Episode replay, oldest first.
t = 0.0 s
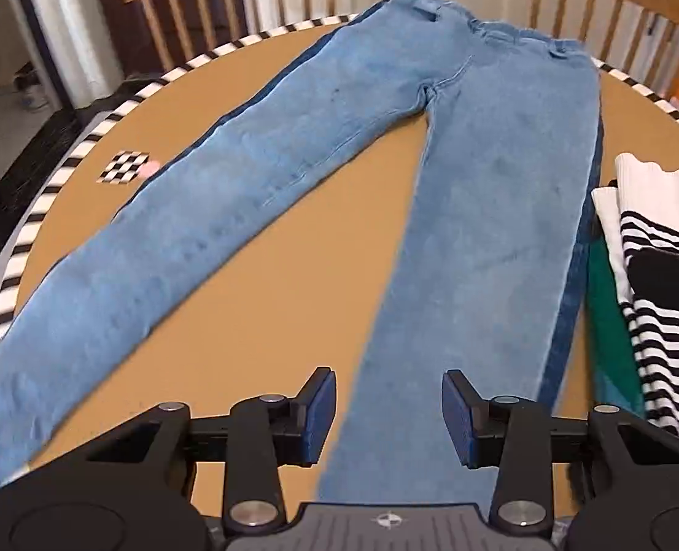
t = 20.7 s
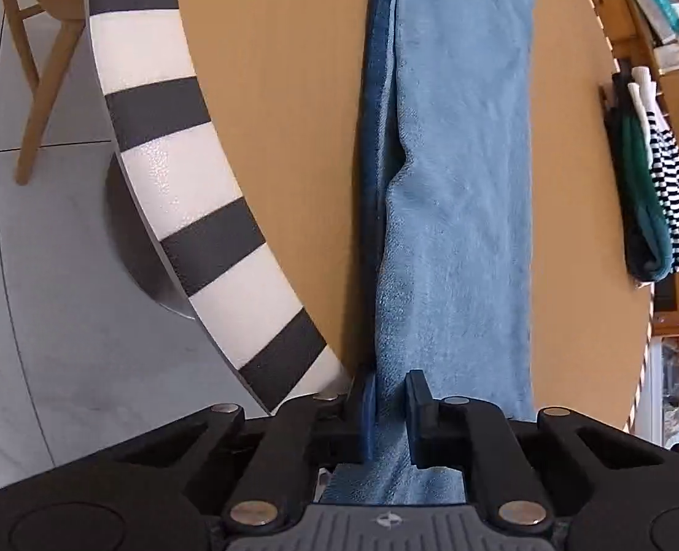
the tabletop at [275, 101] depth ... 15.0 cm.
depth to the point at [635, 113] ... 51.1 cm.
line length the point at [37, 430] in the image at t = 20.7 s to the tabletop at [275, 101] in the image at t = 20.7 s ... 81.4 cm.
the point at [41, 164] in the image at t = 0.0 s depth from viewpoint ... 180.8 cm.
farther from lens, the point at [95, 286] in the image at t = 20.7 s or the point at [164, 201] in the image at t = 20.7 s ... The point at [95, 286] in the image at t = 20.7 s.
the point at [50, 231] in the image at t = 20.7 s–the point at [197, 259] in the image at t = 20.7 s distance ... 79.2 cm.
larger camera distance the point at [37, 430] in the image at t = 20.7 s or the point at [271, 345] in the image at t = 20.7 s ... The point at [37, 430] in the image at t = 20.7 s.
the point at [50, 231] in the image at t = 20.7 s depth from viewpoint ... 72.9 cm.
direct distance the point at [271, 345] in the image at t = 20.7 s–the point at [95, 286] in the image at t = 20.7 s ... 78.5 cm.
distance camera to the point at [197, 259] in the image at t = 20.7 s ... 12.2 cm.
